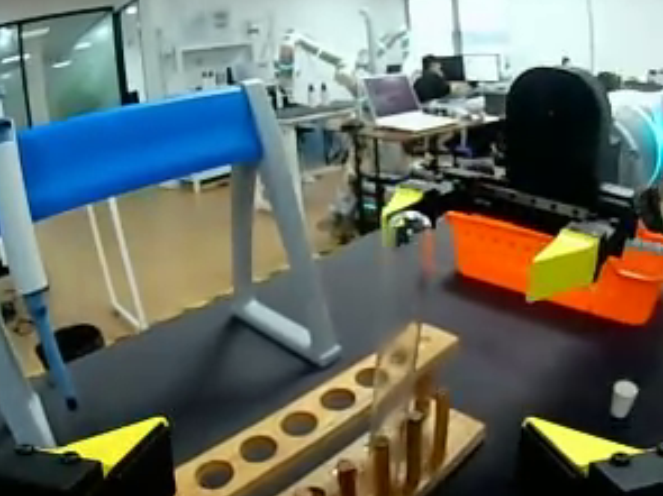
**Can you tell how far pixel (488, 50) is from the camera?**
Depth: 5352 mm.

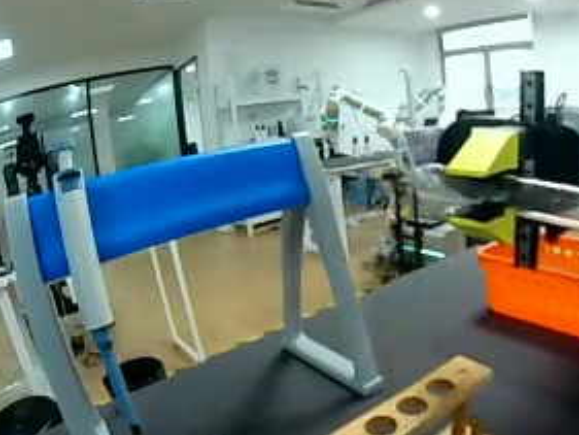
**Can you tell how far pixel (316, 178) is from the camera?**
Depth: 437 mm.

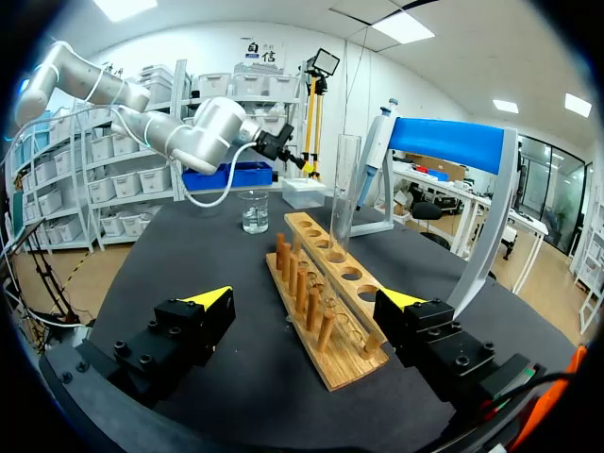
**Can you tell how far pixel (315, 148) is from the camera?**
Depth: 2048 mm.

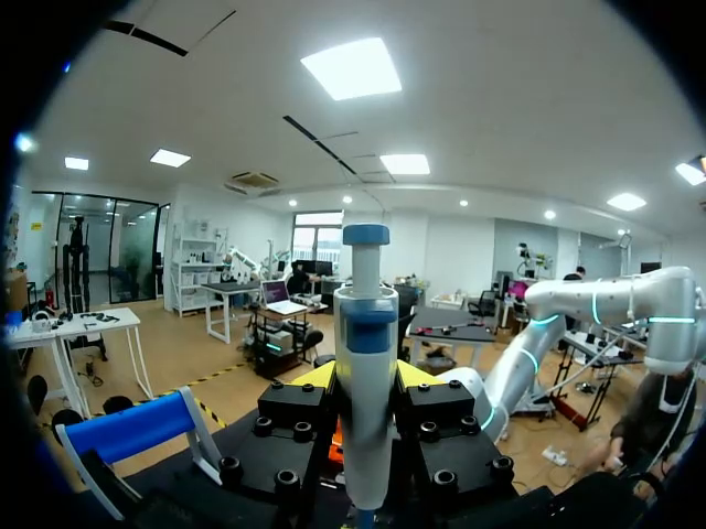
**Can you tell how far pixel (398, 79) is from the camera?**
Depth: 1211 mm.

